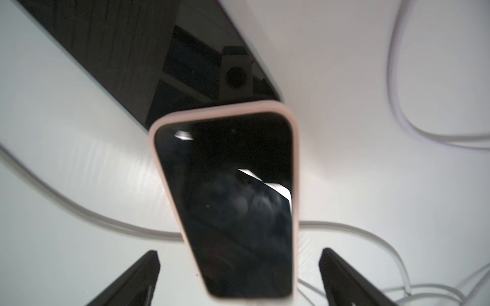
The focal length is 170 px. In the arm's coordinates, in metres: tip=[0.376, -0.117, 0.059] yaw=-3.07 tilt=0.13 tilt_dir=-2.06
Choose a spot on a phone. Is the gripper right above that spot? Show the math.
Phone: pixel (225, 151)
Going straight down, the gripper lands at: (239, 227)
Offset right in the image: about -0.007 m
Offset up in the image: about 0.051 m
Image right, in the arm's axes = (cos(yaw), sin(yaw)) = (cos(-3.07), sin(-3.07)) = (-0.997, -0.072)
Image up, in the arm's axes = (-sin(yaw), cos(yaw)) = (0.072, -0.997)
Move = offset right * image right + offset up * image up = -0.007 * (-0.997, -0.072) + 0.051 * (0.072, -0.997) = (0.011, -0.050) m
Goal = tip + move = (0.376, -0.117) + (0.011, -0.050) = (0.387, -0.167) m
Distance to move = sqrt(0.011^2 + (-0.050)^2) = 0.051 m
Lined up (within 0.02 m)? 0.051 >= 0.02, so no
